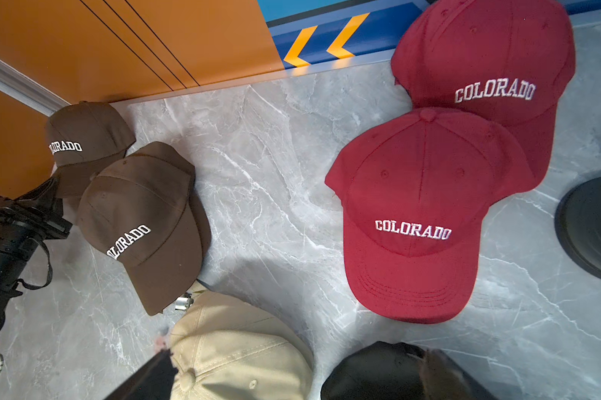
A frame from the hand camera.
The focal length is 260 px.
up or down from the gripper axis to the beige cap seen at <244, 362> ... down
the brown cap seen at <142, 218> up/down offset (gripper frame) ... 84 mm down
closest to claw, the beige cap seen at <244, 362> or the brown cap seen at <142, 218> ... the beige cap
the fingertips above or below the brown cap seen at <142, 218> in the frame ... below
